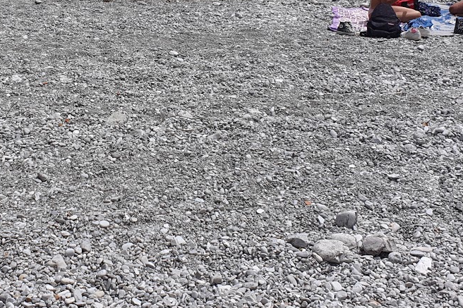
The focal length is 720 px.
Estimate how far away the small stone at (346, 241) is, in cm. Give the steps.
Edge pixels: (330, 234), (358, 247)
Physical size ≈ 26.1 cm
Apparent size = √((358 − 330)² + (247 − 234)²) = 31 px
Distance = focal length × physical size ÷ apparent size = 720 × 26.1 ÷ 31 = 606.2 cm
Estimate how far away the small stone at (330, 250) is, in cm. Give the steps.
Edge pixels: (312, 249), (348, 249)
Physical size ≈ 29.3 cm
Apparent size = 348 − 312 = 36 px
Distance = focal length × physical size ÷ apparent size = 720 × 29.3 ÷ 36 = 586.0 cm
